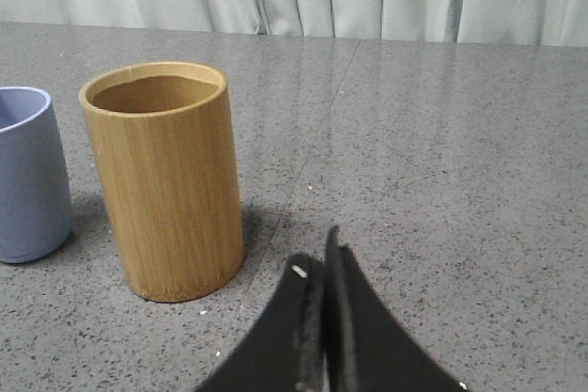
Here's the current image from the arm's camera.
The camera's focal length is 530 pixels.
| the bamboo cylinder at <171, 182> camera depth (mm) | 289 |
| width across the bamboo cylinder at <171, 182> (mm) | 78 |
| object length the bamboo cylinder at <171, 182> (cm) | 15 |
